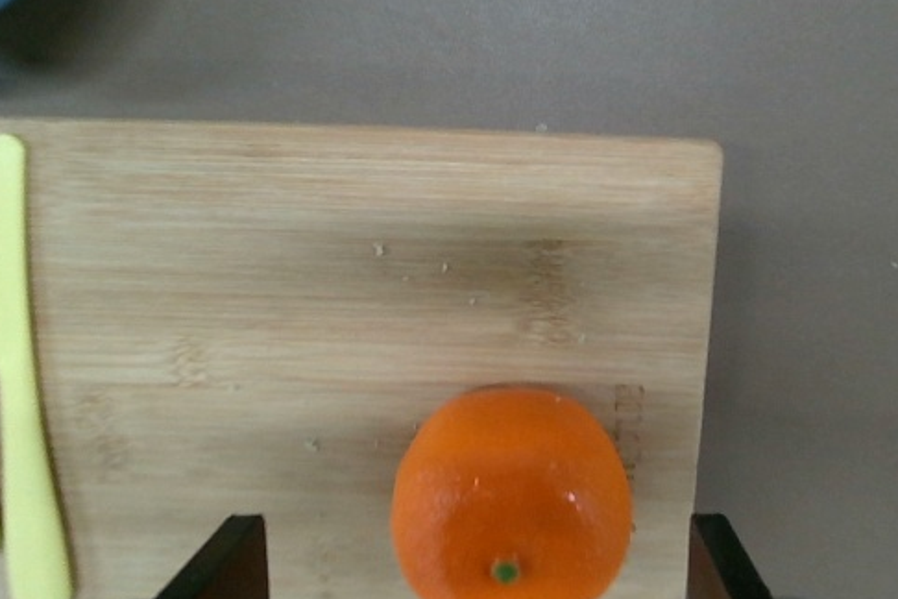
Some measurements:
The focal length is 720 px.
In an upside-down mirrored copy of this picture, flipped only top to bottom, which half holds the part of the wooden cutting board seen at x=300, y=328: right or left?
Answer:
left
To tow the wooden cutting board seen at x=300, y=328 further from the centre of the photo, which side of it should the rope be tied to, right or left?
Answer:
left
